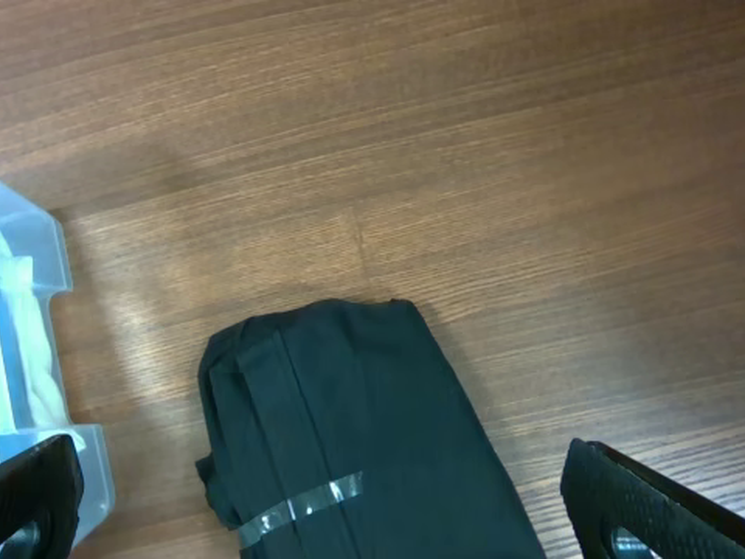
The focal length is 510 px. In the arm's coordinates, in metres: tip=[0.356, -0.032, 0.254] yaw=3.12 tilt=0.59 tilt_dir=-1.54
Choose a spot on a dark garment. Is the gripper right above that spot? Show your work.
Dark garment: pixel (332, 395)
Where the gripper would land: (347, 390)
Offset right in the image ≈ -0.009 m
Offset up in the image ≈ -0.002 m
Image right, in the arm's axes = (cos(yaw), sin(yaw)) = (cos(3.12), sin(3.12)) = (-1.000, 0.022)
Image up, in the arm's axes = (-sin(yaw), cos(yaw)) = (-0.022, -1.000)
Move = offset right × image right + offset up × image up = -0.009 × (-1.000, 0.022) + (-0.002) × (-0.022, -1.000) = (0.009, 0.002) m
New position = tip + move = (0.356, -0.032) + (0.009, 0.002) = (0.365, -0.030) m
Distance to move = √(0.009² + 0.002²) = 0.009 m
Lined up (within 0.02 m)? 0.009 < 0.02, so yes
